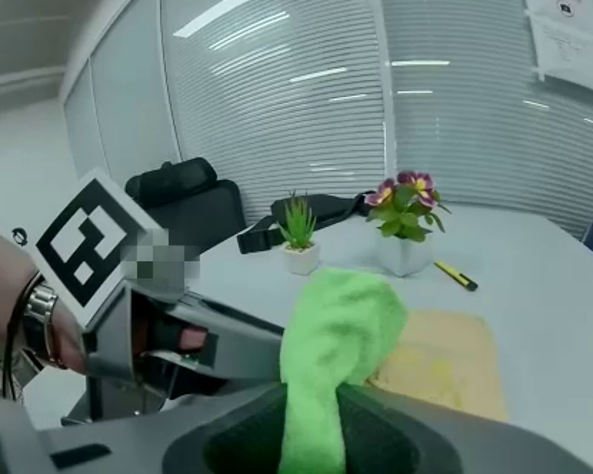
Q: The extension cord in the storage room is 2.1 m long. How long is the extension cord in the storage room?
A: 2.1 m
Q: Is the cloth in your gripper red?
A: No, it's green.
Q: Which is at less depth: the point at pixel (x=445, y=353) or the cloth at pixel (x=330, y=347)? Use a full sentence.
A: Between the cloth at pixel (x=330, y=347) and the point at pixel (x=445, y=353), the nearer to the camera turns out to be the cloth.
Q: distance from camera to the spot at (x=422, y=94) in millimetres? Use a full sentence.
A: The spot at (x=422, y=94) has a depth from the camera of 621 mm.
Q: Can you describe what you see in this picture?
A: A gripper holds a green cloth over a white table with a yellowish board, two potted plants and a yellow and black cutter, with a black chair and window blinds behind.
